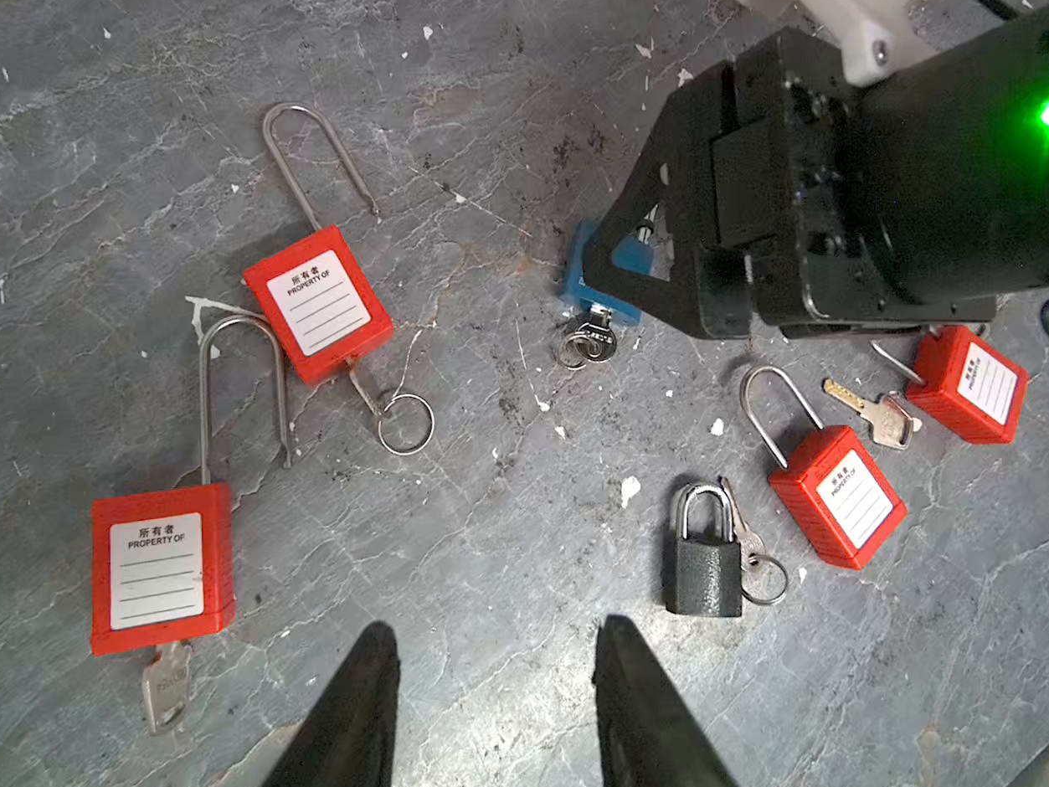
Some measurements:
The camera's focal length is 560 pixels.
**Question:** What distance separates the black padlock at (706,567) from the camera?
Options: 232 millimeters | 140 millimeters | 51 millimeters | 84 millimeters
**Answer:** 232 millimeters

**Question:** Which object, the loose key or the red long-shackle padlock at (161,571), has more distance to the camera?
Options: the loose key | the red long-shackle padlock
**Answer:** the loose key

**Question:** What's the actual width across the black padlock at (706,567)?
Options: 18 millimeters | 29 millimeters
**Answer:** 29 millimeters

